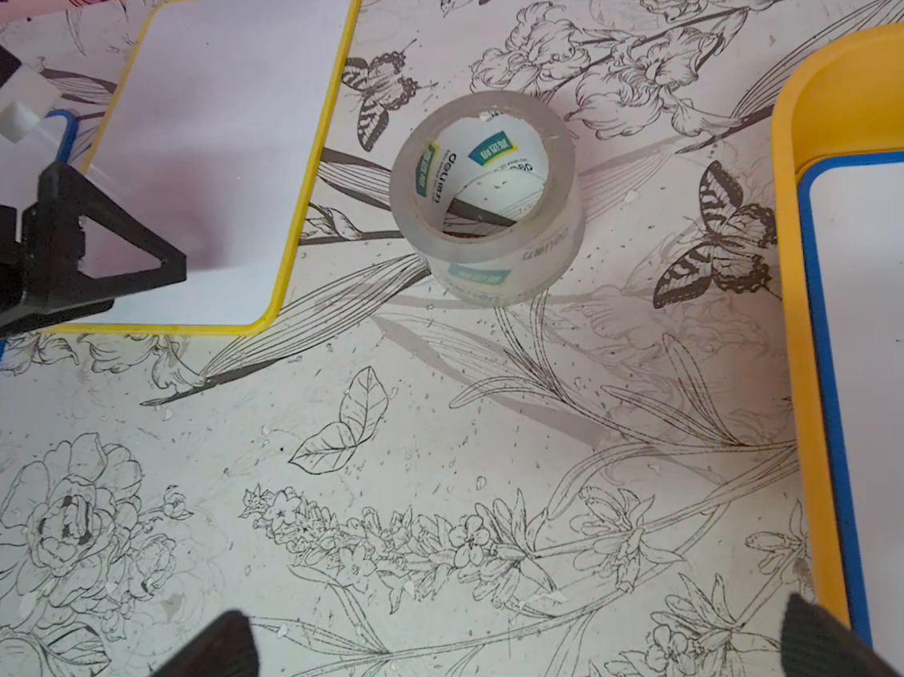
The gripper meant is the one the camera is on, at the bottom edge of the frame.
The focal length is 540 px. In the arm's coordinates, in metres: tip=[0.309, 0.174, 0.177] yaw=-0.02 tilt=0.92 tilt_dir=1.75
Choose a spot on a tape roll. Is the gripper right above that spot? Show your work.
Tape roll: at (486, 155)
Going straight down, the gripper lands at: (613, 619)
Gap right in the picture ≈ -0.059 m
Gap up in the picture ≈ 0.239 m
Picture right, in the arm's axes = (cos(yaw), sin(yaw)) = (cos(-0.02), sin(-0.02)) = (1.000, -0.020)
Picture up, in the arm's axes = (-sin(yaw), cos(yaw)) = (0.020, 1.000)
Move = gap right * picture right + gap up * picture up = -0.059 * (1.000, -0.020) + 0.239 * (0.020, 1.000) = (-0.054, 0.240) m
Target = tip + move = (0.309, 0.174) + (-0.054, 0.240) = (0.255, 0.414) m
Distance to move = sqrt((-0.054)^2 + 0.240^2) = 0.246 m
Lined up (within 0.02 m)? 0.246 >= 0.02, so no
